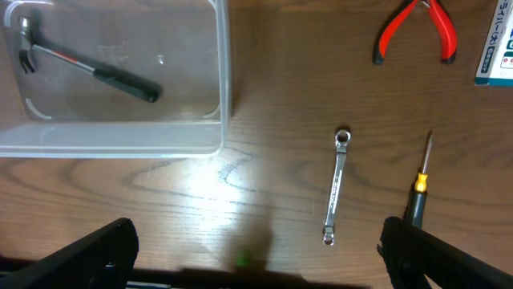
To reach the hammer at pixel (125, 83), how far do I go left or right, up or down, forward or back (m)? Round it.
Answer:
left by 0.17, up by 0.00, forward by 0.26
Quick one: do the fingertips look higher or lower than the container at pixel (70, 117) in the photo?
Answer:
lower
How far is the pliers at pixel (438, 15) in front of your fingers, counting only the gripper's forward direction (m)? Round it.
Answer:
0.23
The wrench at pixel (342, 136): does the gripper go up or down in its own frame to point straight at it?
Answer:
down
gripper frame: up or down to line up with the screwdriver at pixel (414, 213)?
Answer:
down
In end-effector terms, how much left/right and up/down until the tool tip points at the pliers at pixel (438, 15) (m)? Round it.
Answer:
right by 0.19, up by 0.08
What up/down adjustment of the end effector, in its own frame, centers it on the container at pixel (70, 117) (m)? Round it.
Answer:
down by 0.04
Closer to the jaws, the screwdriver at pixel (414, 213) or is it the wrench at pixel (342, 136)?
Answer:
wrench
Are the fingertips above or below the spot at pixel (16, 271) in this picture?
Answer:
above
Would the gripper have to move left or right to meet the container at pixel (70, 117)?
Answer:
left
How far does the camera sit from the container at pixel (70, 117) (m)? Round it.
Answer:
0.35
